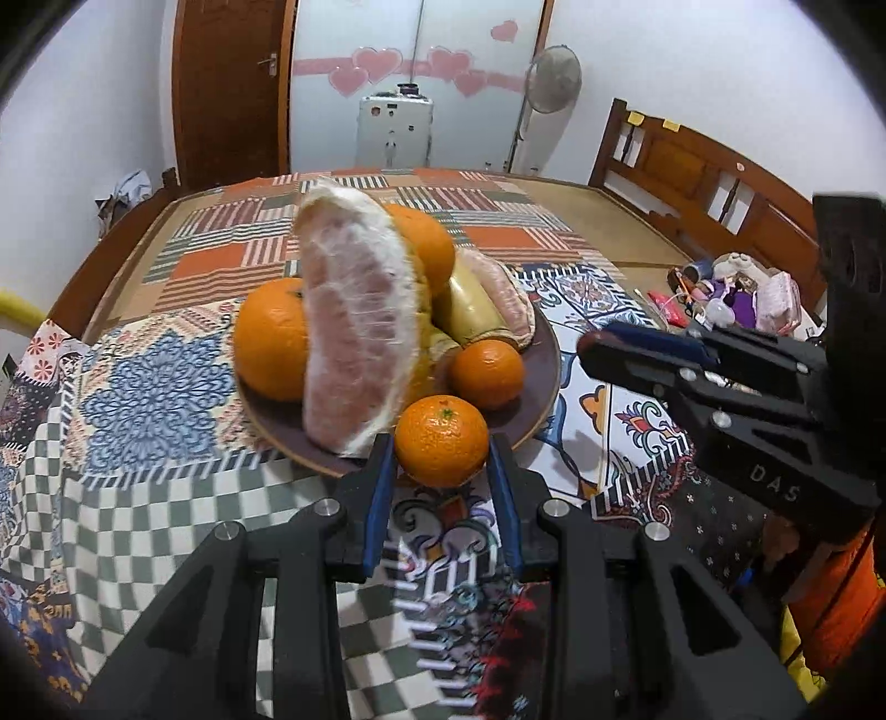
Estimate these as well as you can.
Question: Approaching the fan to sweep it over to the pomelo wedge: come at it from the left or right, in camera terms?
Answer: Right

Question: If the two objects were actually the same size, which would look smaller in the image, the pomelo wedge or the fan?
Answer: The fan

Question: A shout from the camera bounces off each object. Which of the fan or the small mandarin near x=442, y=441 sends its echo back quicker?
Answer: The small mandarin

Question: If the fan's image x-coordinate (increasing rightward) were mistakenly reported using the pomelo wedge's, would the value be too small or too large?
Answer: Too small

